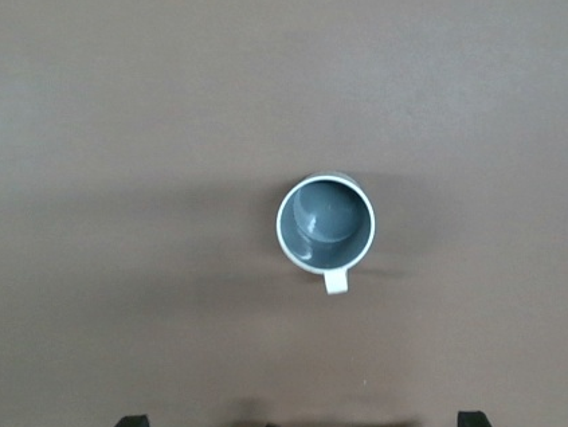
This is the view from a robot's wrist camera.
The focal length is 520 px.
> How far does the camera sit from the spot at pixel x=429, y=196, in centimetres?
51.1
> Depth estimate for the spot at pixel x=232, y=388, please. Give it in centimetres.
57.2
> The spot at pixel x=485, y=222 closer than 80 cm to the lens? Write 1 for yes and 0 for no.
1
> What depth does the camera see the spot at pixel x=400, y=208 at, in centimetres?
51.7
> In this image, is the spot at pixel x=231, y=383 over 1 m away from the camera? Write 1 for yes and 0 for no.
0
